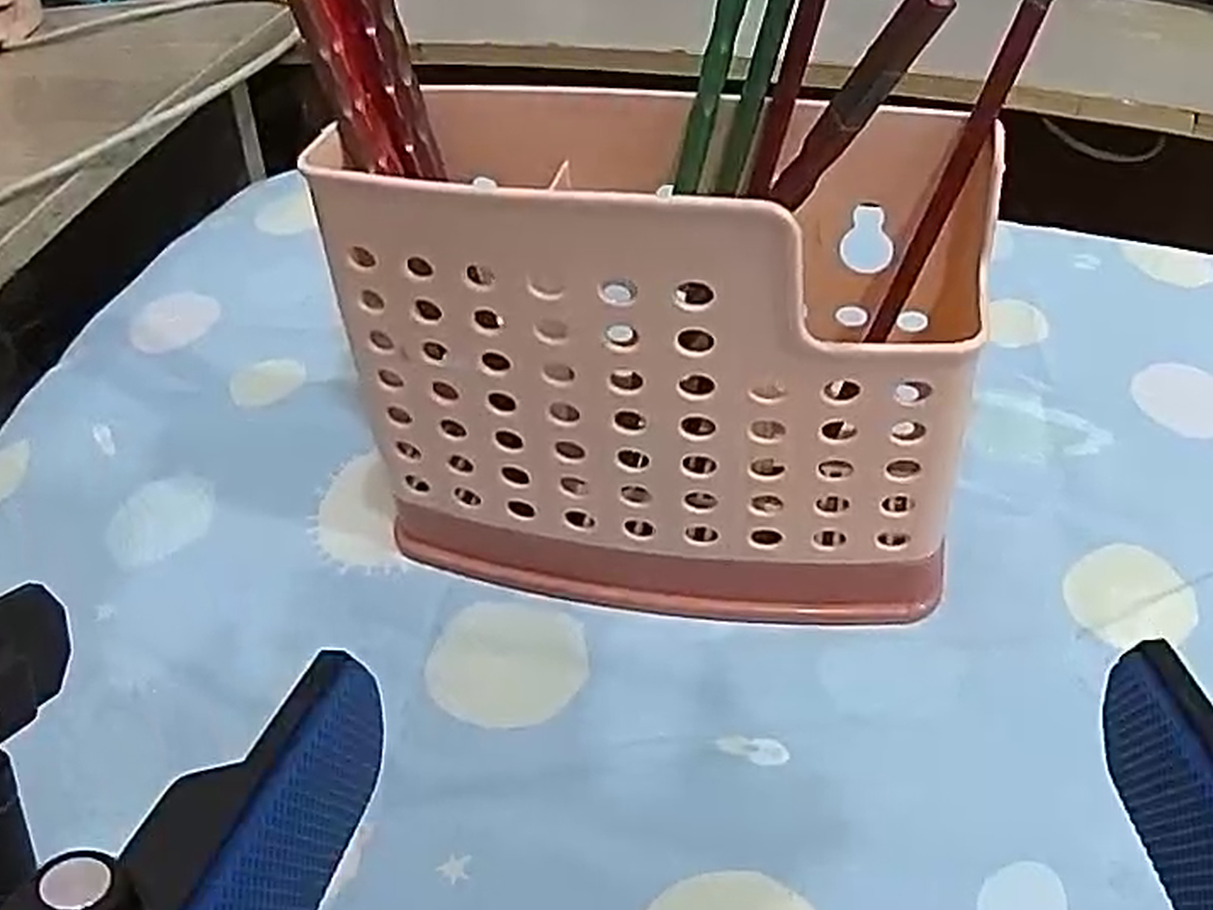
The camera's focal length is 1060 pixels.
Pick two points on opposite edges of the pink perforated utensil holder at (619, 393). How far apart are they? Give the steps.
Real size ~ 16.0 cm
Opposite edges: (623, 605), (656, 91)
Apparent size = sqrt((656 - 623)**2 + (605 - 91)**2) = 515 px
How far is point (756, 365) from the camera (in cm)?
27.0
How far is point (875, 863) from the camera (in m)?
0.262
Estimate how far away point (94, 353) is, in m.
0.431
